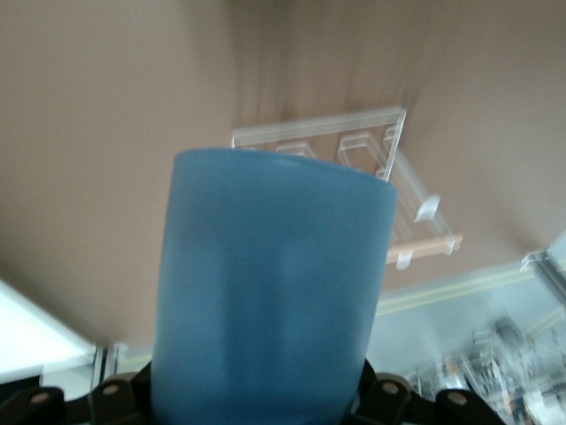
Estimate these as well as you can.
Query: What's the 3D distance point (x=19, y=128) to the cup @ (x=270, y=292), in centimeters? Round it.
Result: About 37 centimeters.
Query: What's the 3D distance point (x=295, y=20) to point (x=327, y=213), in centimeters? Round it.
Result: About 28 centimeters.
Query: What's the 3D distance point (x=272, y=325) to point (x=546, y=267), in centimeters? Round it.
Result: About 114 centimeters.
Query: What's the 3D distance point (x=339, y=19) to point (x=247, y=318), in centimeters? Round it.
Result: About 32 centimeters.
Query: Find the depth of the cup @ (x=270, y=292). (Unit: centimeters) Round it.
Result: About 12 centimeters from the camera.
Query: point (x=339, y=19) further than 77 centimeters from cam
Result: Nope
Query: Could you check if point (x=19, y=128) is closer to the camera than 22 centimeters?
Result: Nope
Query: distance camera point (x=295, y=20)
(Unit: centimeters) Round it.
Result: Approximately 33 centimeters.
